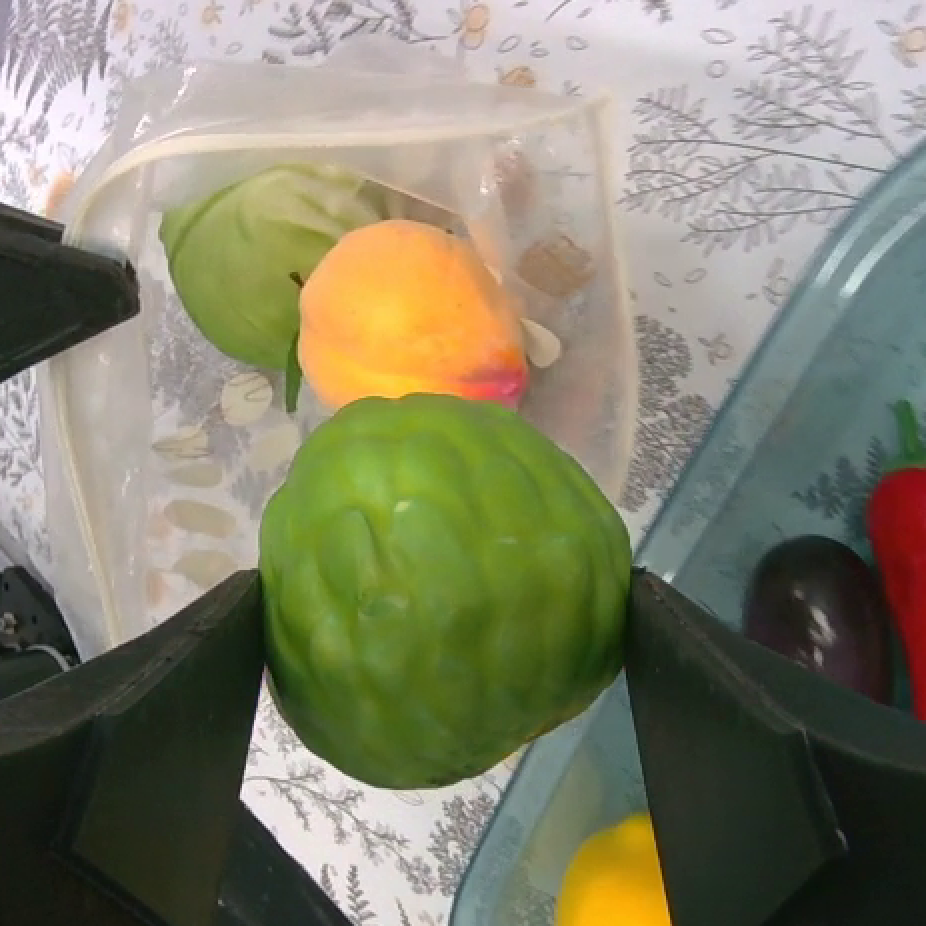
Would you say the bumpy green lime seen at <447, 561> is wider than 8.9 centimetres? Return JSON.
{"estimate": false}
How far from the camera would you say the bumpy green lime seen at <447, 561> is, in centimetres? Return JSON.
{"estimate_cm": 12.1}
